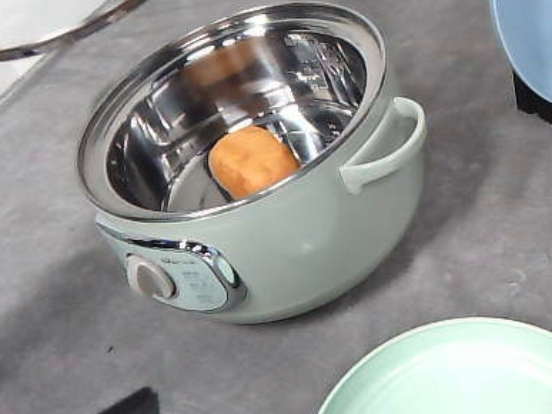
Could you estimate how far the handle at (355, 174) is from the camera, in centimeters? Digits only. 40.3
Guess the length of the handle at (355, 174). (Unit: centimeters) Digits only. 7.2
